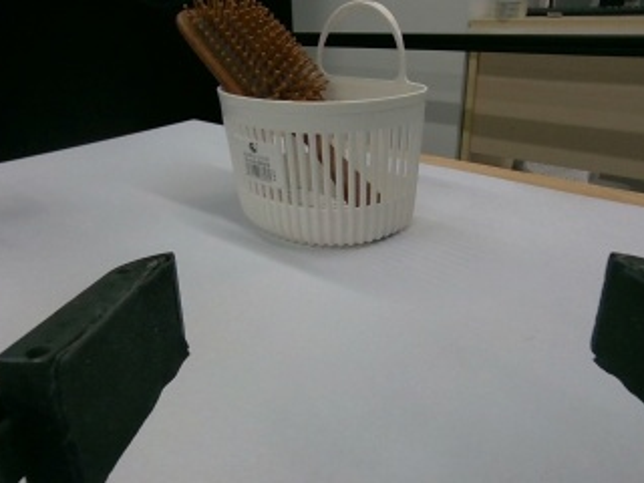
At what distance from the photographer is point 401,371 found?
201mm

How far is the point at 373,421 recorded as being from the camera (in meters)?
0.177

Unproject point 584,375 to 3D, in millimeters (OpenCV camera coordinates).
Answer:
(119, 61, 191)

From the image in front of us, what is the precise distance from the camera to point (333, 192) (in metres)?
0.289

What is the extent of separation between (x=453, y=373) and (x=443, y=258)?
108 millimetres

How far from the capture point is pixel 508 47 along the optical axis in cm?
102.5

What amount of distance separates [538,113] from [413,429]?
1.390 meters

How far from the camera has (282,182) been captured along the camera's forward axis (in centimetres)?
29.3

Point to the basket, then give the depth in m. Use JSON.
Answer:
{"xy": [325, 166], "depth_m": 0.281}

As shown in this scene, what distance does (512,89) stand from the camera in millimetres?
1332

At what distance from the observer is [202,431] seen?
17.8 centimetres

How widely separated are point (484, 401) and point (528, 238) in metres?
0.169

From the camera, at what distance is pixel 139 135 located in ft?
2.079

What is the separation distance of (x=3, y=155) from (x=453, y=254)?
2.970ft

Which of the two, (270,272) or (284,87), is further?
(284,87)

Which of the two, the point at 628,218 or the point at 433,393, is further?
the point at 628,218

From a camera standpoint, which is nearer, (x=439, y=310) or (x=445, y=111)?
(x=439, y=310)

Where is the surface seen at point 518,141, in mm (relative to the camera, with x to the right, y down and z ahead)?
(645, -327, 1397)
